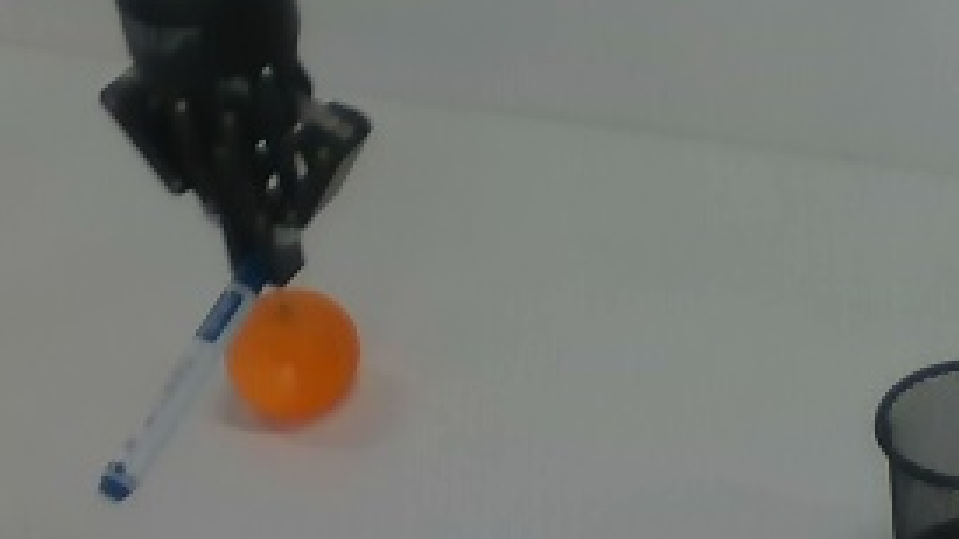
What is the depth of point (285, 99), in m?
0.90
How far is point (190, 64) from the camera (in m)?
0.88
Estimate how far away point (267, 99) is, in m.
0.90
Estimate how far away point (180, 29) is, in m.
0.87
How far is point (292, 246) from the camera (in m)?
0.96
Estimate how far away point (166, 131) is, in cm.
96.1
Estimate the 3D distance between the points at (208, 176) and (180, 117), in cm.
3.8
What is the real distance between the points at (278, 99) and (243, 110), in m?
0.02
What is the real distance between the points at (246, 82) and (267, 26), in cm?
3.2
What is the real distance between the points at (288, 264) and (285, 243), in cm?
1.2
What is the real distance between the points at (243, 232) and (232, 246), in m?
0.008
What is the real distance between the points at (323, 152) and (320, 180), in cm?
1.9
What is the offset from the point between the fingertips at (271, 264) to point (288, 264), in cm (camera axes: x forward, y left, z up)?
-1.9, -1.1, 0.0
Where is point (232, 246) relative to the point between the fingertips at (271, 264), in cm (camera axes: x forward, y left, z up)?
-1.3, 1.6, 0.8
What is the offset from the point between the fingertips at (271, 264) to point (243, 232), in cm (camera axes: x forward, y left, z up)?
-1.4, 1.1, 1.5
